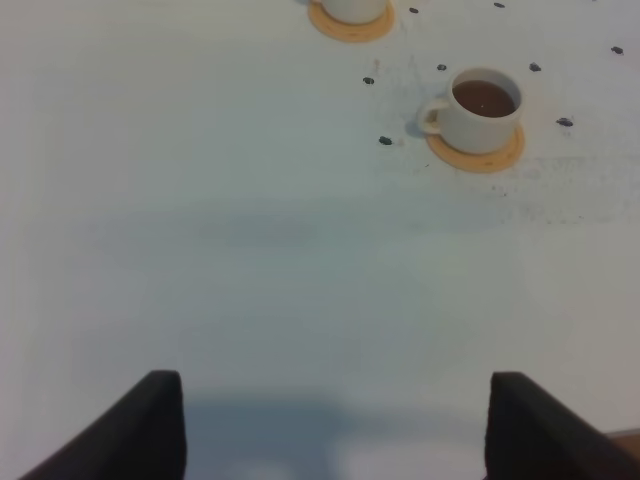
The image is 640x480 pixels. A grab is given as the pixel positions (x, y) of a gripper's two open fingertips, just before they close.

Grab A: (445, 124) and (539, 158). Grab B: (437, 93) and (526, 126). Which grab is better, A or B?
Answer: B

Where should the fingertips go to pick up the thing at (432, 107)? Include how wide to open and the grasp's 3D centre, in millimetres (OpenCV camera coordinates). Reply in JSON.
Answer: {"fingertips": [[430, 91], [514, 161]], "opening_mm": 81, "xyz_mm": [107, -78, 430]}

